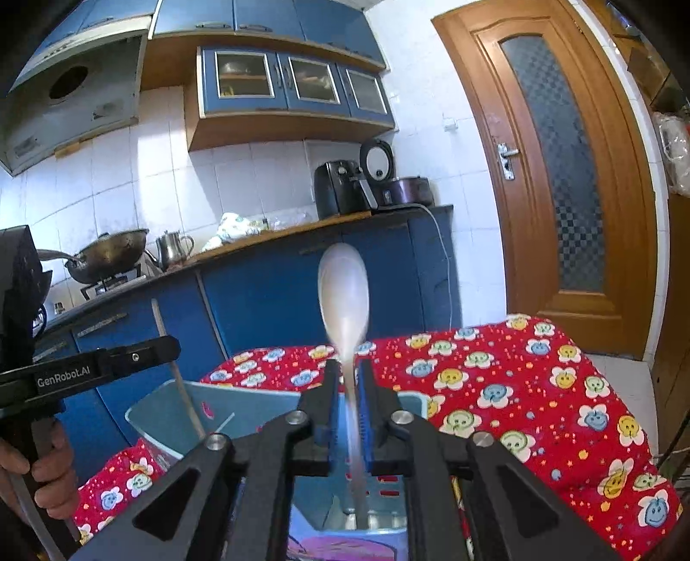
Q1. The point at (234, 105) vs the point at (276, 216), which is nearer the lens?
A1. The closer one is the point at (234, 105).

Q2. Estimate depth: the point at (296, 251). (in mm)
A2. Its depth is about 746 mm.

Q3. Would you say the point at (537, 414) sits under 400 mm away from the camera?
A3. Yes

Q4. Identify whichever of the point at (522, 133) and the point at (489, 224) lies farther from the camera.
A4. The point at (489, 224) is deeper.

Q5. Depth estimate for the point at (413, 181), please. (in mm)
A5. Close to 1190 mm.

